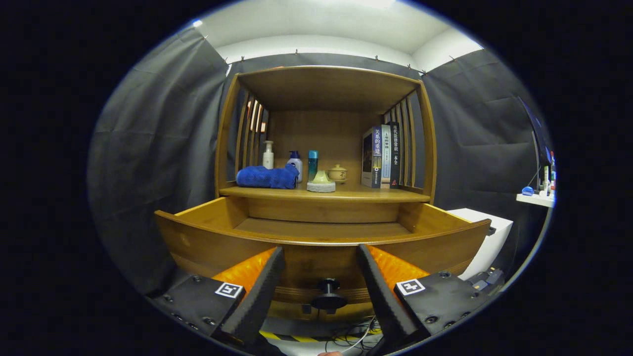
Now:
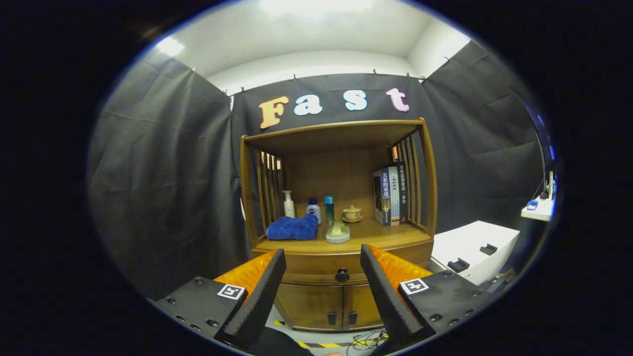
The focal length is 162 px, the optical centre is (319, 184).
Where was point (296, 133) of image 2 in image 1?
[292, 72]
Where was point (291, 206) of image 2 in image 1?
[270, 158]
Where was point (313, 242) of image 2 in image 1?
[291, 190]
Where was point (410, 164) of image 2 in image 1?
[405, 127]
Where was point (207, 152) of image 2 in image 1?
[194, 109]
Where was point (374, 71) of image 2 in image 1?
[376, 57]
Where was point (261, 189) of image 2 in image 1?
[241, 131]
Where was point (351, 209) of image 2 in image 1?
[336, 168]
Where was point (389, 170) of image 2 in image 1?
[382, 127]
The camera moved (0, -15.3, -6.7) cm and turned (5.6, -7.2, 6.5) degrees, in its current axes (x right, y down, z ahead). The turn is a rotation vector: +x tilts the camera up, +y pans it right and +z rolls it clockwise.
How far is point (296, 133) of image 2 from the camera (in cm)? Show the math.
Match in image 1: (292, 72)
Lens distortion: too large to triangulate
Estimated depth ≈ 47.3 cm
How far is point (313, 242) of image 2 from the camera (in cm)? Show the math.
Match in image 1: (291, 190)
Lens distortion: too large to triangulate
Estimated depth ≈ 52.1 cm
